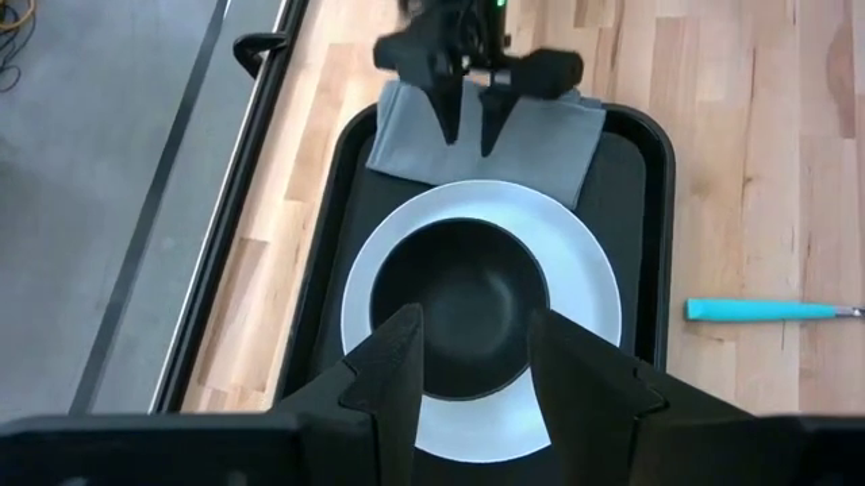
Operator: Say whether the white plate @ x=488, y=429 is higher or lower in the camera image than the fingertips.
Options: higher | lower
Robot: lower
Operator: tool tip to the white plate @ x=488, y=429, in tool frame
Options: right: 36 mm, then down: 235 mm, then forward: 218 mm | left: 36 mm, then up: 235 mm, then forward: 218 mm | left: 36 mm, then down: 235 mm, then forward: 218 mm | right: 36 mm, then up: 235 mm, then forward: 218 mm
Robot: right: 36 mm, then down: 235 mm, then forward: 218 mm
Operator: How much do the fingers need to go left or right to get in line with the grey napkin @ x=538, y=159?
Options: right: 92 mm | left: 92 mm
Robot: right: 92 mm
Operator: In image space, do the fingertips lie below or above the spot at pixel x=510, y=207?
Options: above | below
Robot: below
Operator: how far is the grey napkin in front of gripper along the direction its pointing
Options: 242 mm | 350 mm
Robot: 350 mm
